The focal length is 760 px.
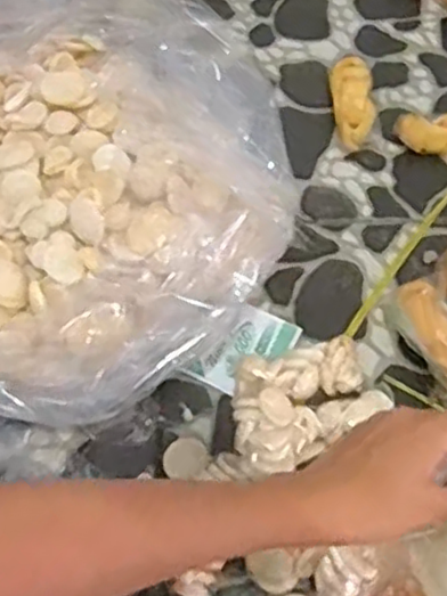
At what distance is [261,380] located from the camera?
2.298ft

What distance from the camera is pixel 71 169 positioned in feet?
2.126

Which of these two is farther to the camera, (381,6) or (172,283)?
(381,6)

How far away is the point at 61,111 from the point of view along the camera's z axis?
0.666 metres

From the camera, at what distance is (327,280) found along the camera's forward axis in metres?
0.785

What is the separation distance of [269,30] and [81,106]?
1.128ft

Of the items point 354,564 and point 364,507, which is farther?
point 354,564

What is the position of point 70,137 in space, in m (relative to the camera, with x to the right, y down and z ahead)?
(-0.136, -0.143, 0.663)

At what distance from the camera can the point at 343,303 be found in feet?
2.544

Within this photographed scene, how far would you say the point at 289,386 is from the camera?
0.709 m

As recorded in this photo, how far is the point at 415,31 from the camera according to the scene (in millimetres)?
914

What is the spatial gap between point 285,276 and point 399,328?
12.6 centimetres

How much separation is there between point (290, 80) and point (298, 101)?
3.1cm

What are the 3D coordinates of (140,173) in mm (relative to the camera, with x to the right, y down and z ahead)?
(-71, -107, 642)

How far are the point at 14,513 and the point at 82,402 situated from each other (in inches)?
8.11

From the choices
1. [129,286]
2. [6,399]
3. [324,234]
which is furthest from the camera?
[324,234]

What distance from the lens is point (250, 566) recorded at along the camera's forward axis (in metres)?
0.666

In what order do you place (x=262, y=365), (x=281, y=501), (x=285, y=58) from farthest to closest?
(x=285, y=58) > (x=262, y=365) > (x=281, y=501)

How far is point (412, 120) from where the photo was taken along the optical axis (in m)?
0.839

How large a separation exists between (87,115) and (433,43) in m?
0.481

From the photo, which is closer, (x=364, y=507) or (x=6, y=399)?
(x=364, y=507)

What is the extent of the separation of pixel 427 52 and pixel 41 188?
20.61 inches

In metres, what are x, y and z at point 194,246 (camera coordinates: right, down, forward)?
(-0.024, -0.044, 0.637)
